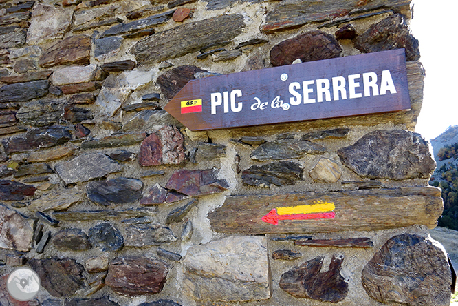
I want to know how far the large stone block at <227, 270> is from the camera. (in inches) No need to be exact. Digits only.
37
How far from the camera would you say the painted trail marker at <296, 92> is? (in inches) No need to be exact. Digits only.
38
